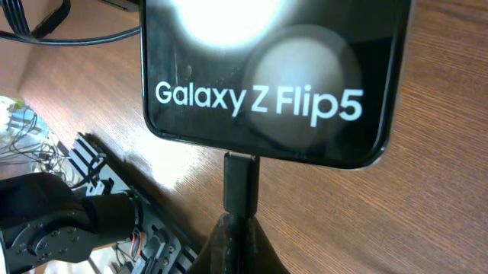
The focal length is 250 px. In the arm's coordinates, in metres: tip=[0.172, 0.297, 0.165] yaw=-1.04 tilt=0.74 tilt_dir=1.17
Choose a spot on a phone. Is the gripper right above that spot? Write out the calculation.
Phone: pixel (271, 72)
Where the gripper would land: (327, 194)
Offset right in the image ≈ 0.026 m, ignoring height (the point only appears left of the landing spot because of the viewpoint)
Offset up in the image ≈ 0.045 m
Image right, in the arm's axes = (cos(yaw), sin(yaw)) = (cos(-1.04), sin(-1.04)) = (0.506, -0.862)
Image up, in the arm's axes = (-sin(yaw), cos(yaw)) = (0.862, 0.506)
Move = offset right × image right + offset up × image up = 0.026 × (0.506, -0.862) + 0.045 × (0.862, 0.506) = (0.052, 0.000) m
New position = tip + move = (0.172, 0.297) + (0.052, 0.000) = (0.224, 0.297) m
Distance to move = √(0.052² + 0.000²) = 0.052 m
Lined up (within 0.02 m)? 0.052 ≥ 0.02, so no
